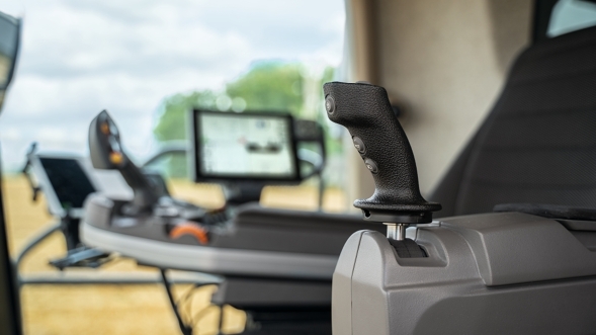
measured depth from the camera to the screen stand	6.5 ft
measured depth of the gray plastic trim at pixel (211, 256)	4.8 ft
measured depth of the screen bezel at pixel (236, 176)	6.5 ft
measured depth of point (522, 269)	3.2 ft
